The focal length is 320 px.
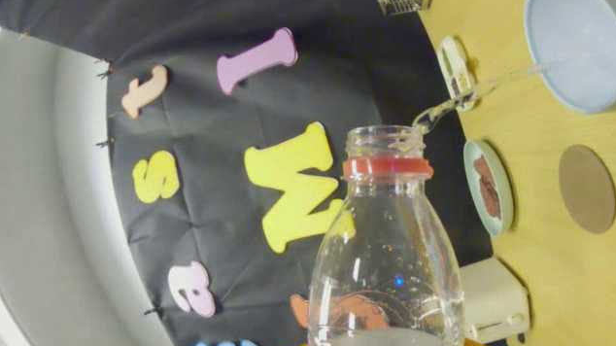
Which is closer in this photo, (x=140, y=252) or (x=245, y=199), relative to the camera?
(x=245, y=199)

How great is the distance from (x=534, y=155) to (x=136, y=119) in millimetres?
1393

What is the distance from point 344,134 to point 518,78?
1.871ft

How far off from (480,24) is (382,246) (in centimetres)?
41.4

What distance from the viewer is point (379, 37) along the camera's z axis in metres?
0.81

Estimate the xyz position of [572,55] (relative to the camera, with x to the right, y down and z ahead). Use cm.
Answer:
(10.1, -6.2, 8.9)

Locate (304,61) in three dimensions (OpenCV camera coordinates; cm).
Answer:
(-2.5, -37.9, 89.8)

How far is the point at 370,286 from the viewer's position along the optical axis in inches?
3.44

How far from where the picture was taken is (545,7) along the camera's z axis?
3.54 inches

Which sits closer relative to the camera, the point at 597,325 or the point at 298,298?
the point at 597,325

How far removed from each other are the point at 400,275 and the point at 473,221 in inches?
28.67

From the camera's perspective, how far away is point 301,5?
90.7 centimetres

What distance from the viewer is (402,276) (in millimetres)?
86

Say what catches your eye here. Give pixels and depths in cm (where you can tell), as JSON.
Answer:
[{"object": "clear plastic bottle", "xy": [386, 264]}, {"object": "white box", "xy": [495, 297], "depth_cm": 42.4}, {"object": "small dish", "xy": [488, 187]}, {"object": "thin stream", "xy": [488, 87], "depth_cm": 40.7}, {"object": "round brown coaster", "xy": [588, 189], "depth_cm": 20.1}]

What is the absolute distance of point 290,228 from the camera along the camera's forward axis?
928 millimetres

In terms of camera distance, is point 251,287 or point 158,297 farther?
point 158,297

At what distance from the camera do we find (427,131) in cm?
74.7

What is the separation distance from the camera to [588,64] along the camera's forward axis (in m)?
0.08
